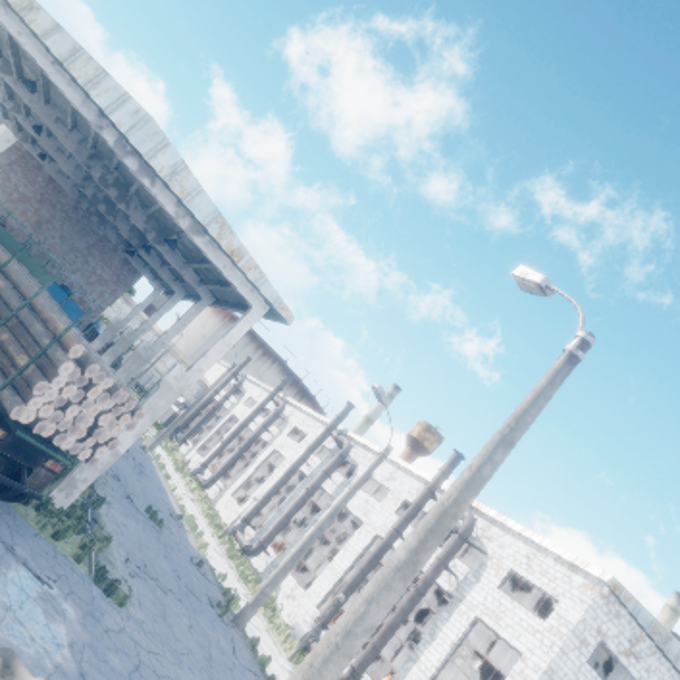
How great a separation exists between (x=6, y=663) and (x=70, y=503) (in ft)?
52.7

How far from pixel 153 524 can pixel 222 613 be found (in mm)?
4583

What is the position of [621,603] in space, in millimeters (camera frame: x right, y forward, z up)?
(10962, 27321, -10176)

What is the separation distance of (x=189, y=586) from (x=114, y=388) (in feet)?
41.6

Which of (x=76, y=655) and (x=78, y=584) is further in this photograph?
(x=78, y=584)

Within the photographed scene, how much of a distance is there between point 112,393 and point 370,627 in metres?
7.59

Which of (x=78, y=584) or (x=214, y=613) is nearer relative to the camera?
(x=78, y=584)

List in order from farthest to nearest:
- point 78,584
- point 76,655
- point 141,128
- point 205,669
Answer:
point 205,669
point 141,128
point 78,584
point 76,655

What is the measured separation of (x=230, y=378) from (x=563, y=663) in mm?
50777

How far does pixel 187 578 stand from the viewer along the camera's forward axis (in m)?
23.9

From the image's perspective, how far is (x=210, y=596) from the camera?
2465cm

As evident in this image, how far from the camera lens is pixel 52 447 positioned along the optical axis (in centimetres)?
1308

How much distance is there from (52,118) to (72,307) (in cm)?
1144

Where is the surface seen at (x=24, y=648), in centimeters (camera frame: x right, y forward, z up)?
(-499, 997, -473)

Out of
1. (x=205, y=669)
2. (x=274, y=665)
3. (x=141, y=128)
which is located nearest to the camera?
(x=141, y=128)

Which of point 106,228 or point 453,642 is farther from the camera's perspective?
point 106,228

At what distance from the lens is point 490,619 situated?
2893cm

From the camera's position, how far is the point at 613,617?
89.4 feet

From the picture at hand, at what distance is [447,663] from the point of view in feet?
95.1

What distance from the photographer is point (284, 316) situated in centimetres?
1838

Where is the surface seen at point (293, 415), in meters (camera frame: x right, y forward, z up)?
(-4.41, 56.15, -6.31)

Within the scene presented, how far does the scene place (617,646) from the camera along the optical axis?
2747 cm

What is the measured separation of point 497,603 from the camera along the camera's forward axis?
29.2 m
